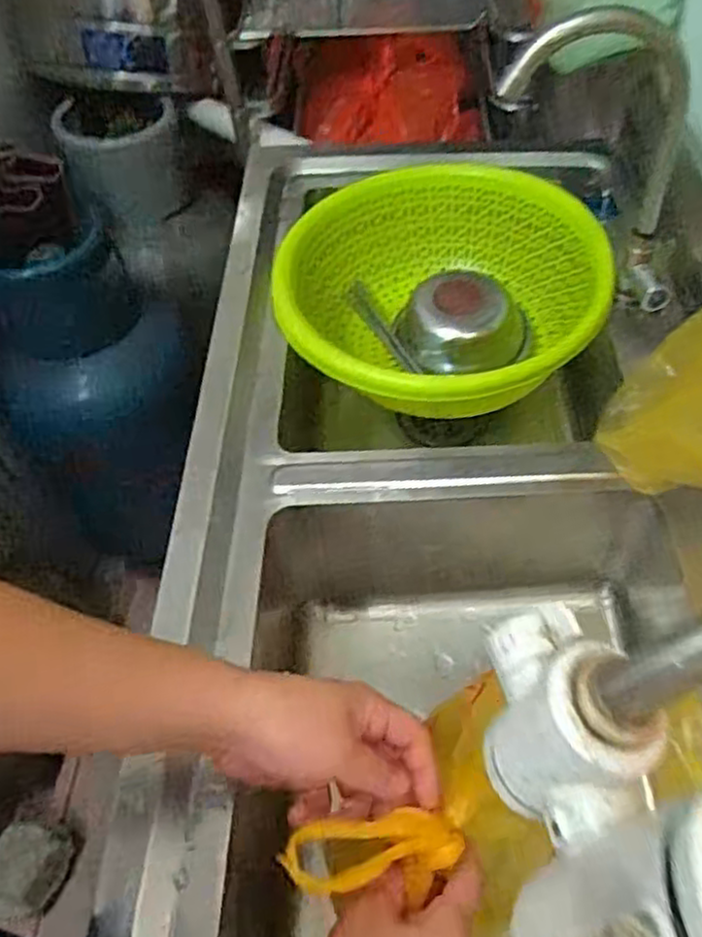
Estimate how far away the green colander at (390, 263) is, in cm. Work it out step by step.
Edges: (271, 291), (615, 291)
Real size ≈ 37.8 cm
Size in pixels = 615 − 271 = 344 px
Focal length ≈ 710 px
Distance = focal length × real size / size in pixels = 710 × 37.8 / 344 = 78.0 cm
